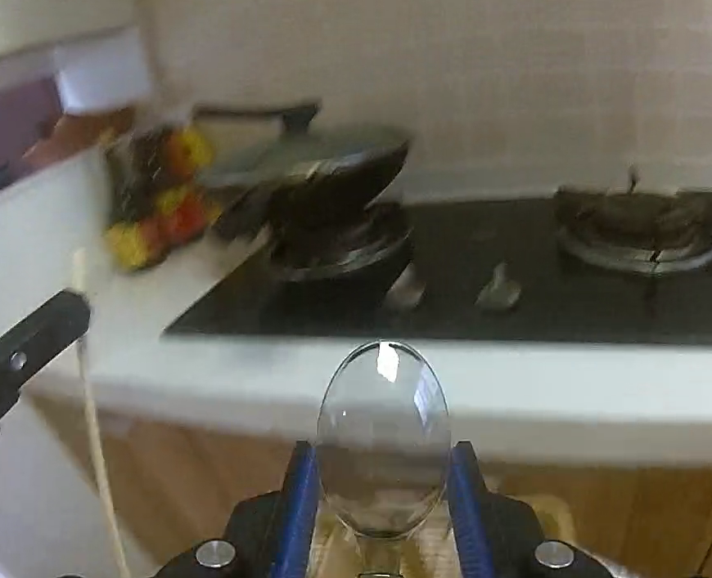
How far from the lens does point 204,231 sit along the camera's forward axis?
1.012 m

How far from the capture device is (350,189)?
618 millimetres

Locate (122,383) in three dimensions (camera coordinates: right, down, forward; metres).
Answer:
(-0.286, 0.109, 0.560)

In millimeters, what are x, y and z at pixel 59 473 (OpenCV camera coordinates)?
(-556, 325, 771)

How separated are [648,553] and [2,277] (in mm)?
999

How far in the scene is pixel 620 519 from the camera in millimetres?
403

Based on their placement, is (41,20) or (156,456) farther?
(41,20)

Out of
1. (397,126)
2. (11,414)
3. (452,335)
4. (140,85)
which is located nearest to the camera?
(452,335)

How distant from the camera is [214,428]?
0.559 metres

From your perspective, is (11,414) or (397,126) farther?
(397,126)

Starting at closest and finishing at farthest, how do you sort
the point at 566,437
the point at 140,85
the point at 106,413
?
the point at 566,437, the point at 106,413, the point at 140,85

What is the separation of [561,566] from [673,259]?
537 millimetres

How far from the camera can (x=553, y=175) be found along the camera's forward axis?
2.743 feet

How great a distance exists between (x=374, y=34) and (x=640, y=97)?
47.5 centimetres

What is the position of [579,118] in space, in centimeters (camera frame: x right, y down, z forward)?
(37.4, -30.1, 77.1)

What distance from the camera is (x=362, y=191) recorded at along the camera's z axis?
636 millimetres

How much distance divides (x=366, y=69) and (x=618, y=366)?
2.329ft

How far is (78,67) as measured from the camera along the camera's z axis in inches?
41.45

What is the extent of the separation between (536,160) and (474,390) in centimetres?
58.2

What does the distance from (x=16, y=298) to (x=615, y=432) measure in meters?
0.881

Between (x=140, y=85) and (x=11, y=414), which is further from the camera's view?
(x=140, y=85)

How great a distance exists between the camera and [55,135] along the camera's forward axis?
3.015 ft

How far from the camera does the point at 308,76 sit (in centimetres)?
91.5
